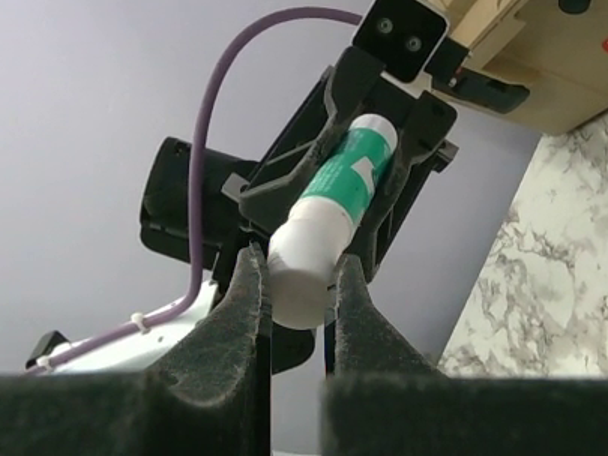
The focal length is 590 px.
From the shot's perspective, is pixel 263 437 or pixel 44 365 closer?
pixel 263 437

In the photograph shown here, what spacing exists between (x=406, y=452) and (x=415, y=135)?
23.8 centimetres

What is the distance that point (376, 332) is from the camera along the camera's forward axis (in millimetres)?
95

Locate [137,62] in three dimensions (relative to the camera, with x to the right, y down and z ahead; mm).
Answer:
(-204, -204, 722)

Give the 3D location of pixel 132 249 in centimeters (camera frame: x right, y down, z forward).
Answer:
(-22.5, 2.8, 79.3)

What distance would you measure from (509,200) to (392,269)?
7.19 inches

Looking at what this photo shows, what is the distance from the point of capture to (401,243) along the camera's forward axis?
795mm

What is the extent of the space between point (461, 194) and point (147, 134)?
0.41 meters

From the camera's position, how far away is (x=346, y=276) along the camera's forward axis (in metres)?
0.12

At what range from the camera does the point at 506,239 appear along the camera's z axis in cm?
70.5

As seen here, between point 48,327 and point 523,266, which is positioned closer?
point 523,266

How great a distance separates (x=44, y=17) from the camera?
706mm

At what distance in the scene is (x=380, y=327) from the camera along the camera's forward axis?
0.10 metres

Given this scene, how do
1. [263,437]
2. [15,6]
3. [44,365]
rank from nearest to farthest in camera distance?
[263,437] → [44,365] → [15,6]

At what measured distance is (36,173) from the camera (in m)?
0.76

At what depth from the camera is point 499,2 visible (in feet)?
1.44

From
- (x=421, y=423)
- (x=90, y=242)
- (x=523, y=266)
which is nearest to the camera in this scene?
(x=421, y=423)

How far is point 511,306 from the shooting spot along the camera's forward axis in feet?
2.12

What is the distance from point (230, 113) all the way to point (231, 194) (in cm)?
44.8

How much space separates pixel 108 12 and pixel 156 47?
68mm

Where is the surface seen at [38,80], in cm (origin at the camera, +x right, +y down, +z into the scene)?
(-32.6, -18.2, 72.8)

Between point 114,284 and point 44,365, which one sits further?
point 114,284

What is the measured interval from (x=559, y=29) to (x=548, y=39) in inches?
0.62
